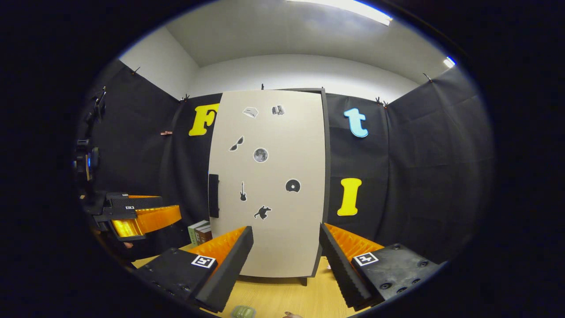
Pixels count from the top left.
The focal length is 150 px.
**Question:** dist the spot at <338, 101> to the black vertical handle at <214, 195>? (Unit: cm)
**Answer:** around 104.0 cm

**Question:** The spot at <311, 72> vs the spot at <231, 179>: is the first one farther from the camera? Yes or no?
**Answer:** yes

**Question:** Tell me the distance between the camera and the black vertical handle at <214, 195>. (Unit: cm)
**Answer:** around 36.2 cm

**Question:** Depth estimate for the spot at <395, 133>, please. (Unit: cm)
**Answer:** around 78.2 cm

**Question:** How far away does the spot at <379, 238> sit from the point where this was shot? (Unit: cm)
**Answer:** around 75.7 cm

